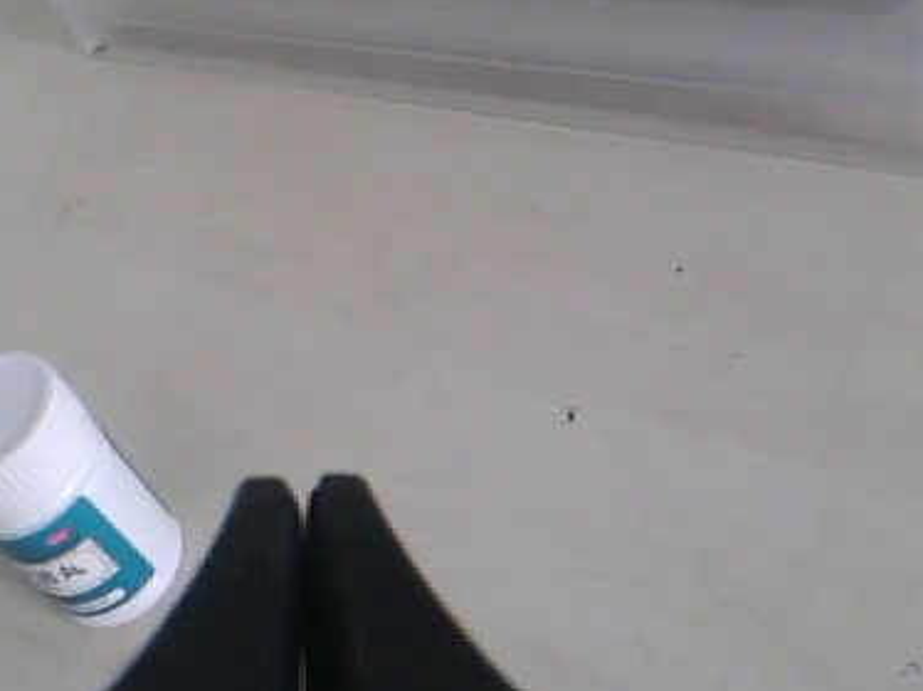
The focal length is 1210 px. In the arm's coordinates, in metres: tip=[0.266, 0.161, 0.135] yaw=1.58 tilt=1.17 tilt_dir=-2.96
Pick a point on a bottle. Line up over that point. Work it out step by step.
Bottle: pixel (48, 489)
Spot straight below the gripper: below the image
Offset right in the image: about -0.091 m
Offset up in the image: about 0.083 m
Image right, in the arm's axes = (cos(yaw), sin(yaw)) = (cos(1.58), sin(1.58)) = (-0.009, 1.000)
Image up, in the arm's axes = (-sin(yaw), cos(yaw)) = (-1.000, -0.009)
Move = offset right * image right + offset up * image up = -0.091 * (-0.009, 1.000) + 0.083 * (-1.000, -0.009) = (-0.082, -0.092) m
Goal = tip + move = (0.266, 0.161) + (-0.082, -0.092) = (0.184, 0.069) m
Length of the move = sqrt((-0.082)^2 + (-0.092)^2) = 0.123 m
Lined up before moving (within 0.02 m)? 0.123 >= 0.02, so no
